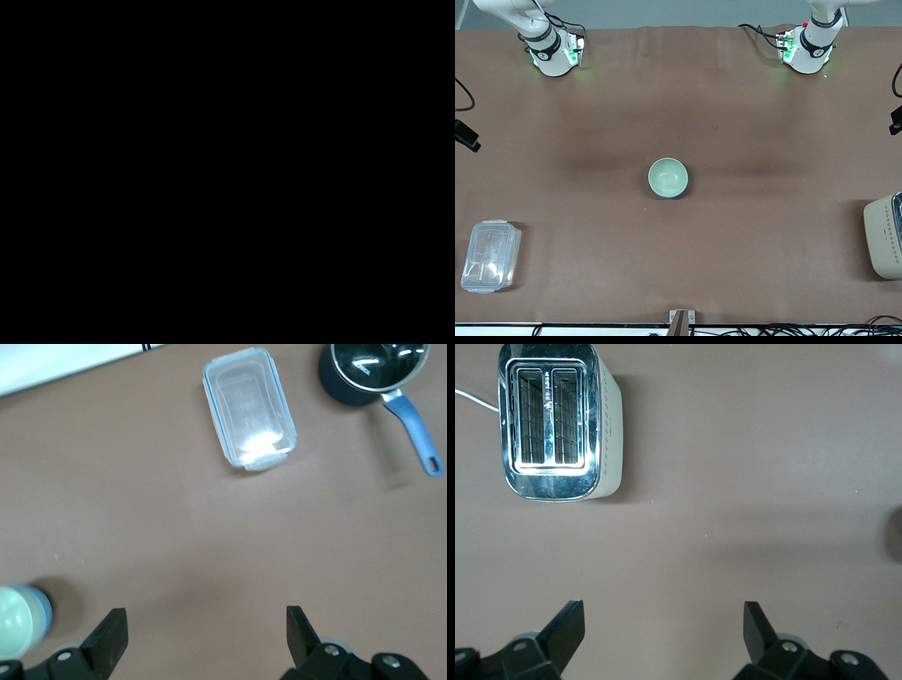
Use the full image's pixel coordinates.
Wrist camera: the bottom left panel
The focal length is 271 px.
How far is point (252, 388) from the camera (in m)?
0.515
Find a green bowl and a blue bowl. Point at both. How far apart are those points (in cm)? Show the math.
Green bowl: at (13, 623), depth: about 50.2 cm
Blue bowl: at (46, 612), depth: about 53.8 cm
Gap across the image: about 3.9 cm
Depth gap = 53.8 - 50.2 = 3.6 cm
Total distance = sqrt(gap across the image^2 + depth gap^2) = sqrt(3.9^2 + 3.6^2) = 5.3 cm
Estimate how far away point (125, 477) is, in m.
0.581
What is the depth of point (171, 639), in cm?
58.4
